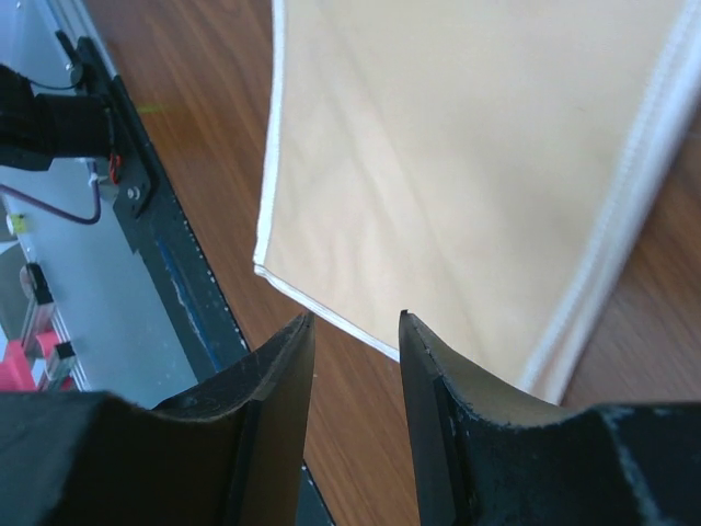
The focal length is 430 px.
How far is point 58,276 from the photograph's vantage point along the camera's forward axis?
28.46 inches

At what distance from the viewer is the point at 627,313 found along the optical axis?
0.19m

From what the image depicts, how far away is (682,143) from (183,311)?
17.03 inches

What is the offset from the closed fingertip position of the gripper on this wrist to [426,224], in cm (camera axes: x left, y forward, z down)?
(-4.0, 9.6, -4.4)

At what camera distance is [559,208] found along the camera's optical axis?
19.7 cm

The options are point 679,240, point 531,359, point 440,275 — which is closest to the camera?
point 679,240

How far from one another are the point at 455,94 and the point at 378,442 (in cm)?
23.7

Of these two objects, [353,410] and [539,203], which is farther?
[353,410]

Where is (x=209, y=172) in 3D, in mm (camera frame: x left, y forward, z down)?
(132, 378, -86)

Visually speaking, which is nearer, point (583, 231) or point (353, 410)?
point (583, 231)

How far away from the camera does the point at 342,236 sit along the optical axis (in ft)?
0.95

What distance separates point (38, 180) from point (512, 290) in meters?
0.77

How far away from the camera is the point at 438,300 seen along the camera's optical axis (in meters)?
0.25

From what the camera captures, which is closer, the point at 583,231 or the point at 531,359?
the point at 583,231

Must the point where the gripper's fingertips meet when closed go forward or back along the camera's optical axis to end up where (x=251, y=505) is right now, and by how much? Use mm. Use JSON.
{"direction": "back", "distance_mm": 80}

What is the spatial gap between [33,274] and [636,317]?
0.93 m

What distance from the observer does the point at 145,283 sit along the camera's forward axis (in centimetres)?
49.9

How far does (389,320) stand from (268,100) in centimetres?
17.9

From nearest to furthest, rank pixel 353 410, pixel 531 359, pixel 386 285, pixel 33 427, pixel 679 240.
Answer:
pixel 33 427 → pixel 679 240 → pixel 531 359 → pixel 386 285 → pixel 353 410

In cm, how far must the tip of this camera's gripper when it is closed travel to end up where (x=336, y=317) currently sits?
16.0

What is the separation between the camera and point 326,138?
0.918 feet

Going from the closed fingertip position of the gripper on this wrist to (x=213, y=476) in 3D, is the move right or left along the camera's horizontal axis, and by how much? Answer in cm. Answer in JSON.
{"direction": "left", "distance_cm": 1.8}

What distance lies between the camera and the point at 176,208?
1.395 ft

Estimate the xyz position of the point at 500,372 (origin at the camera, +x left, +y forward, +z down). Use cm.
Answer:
(-7.7, 23.5, 5.6)

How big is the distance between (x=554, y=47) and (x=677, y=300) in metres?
0.12

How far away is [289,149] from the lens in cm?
30.5

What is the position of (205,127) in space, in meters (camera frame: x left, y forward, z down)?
(0.132, 0.369, -0.122)
